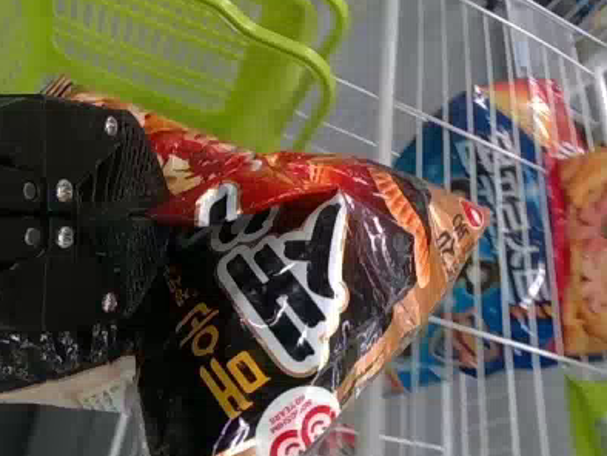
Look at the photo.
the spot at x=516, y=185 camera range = 20 inches
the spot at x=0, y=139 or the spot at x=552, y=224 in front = The spot at x=0, y=139
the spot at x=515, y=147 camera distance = 21 inches
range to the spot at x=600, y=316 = 15 inches
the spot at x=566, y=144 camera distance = 21 inches
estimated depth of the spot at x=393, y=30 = 18 inches
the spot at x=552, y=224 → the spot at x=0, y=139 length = 16 inches
